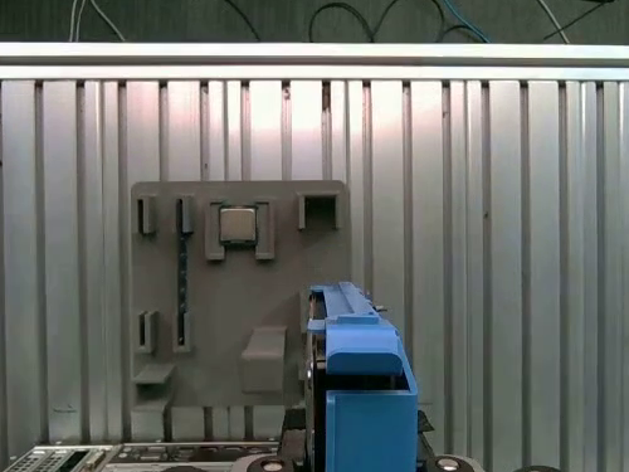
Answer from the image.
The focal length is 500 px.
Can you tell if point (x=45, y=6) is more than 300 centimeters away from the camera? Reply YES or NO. NO
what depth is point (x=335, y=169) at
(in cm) 49.4 centimeters, roughly.
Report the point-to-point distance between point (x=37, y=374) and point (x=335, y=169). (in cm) The distance is about 35.4 centimeters.
